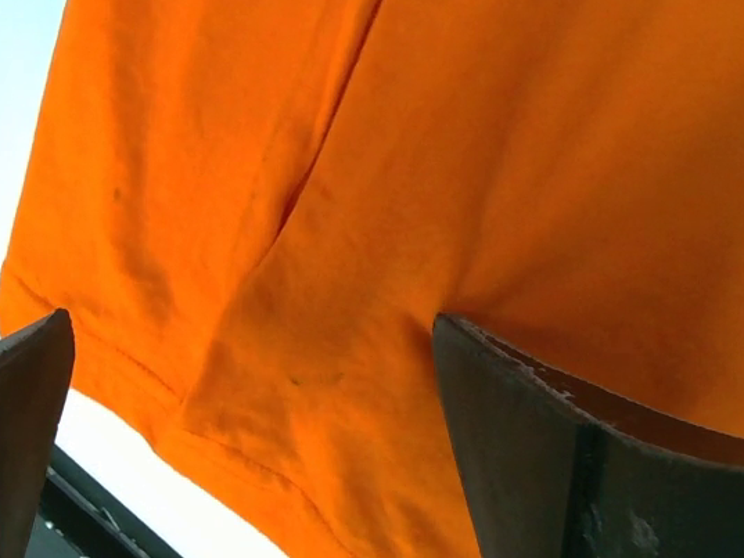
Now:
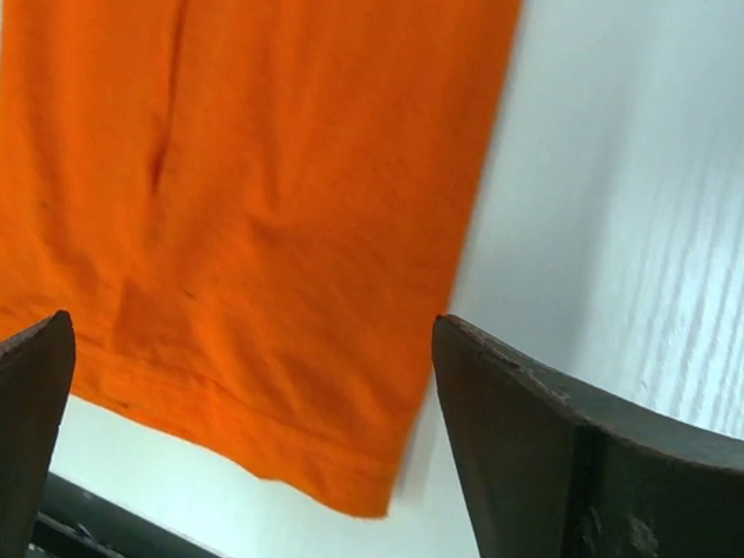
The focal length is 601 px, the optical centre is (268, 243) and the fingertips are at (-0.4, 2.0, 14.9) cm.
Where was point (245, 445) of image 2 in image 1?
out of view
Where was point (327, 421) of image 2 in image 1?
out of view
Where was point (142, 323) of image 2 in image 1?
[225, 399]
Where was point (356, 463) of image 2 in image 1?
out of view
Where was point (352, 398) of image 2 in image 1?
out of view
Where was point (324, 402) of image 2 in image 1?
out of view
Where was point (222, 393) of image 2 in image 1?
[312, 513]
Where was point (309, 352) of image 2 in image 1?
[443, 518]
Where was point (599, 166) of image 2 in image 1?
out of view
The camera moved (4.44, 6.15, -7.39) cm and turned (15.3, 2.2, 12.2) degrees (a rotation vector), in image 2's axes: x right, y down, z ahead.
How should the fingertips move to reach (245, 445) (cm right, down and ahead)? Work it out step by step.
Same point in image 1: out of view, so can't triangulate
Estimated depth ≈ 21.6 cm
Right of the camera = (x - centre x) × depth / focal length = (245 - 268) × 21.6 / 601 = -0.8 cm
Down from the camera = (y - centre y) × depth / focal length = (445 - 243) × 21.6 / 601 = 7.3 cm
Offset = (right, down, depth) - fingertips = (-0.8, 7.3, 21.6) - (-0.4, 2.0, 14.9) = (-0.4, 5.3, 6.7) cm
Would the fingertips close on that exact spot? no
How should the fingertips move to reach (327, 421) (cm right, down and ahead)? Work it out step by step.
Same point in image 1: out of view, so can't triangulate
Estimated depth ≈ 20.4 cm
Right of the camera = (x - centre x) × depth / focal length = (327 - 268) × 20.4 / 601 = 2.0 cm
Down from the camera = (y - centre y) × depth / focal length = (421 - 243) × 20.4 / 601 = 6.0 cm
Offset = (right, down, depth) - fingertips = (2.0, 6.0, 20.4) - (-0.4, 2.0, 14.9) = (2.4, 4.0, 5.5) cm
Would the fingertips close on that exact spot? no
